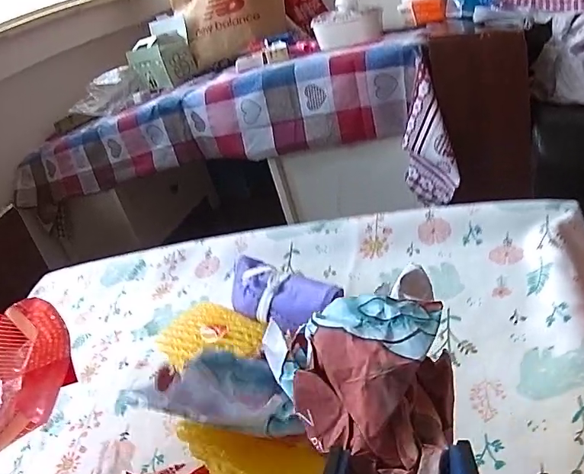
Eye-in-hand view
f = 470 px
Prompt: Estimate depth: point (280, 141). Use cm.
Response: about 105.9cm

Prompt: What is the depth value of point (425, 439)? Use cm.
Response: about 11.2cm

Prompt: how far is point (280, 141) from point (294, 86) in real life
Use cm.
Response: about 13.5cm

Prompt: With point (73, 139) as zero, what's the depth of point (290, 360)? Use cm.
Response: about -113.6cm

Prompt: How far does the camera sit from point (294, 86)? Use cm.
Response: about 98.2cm

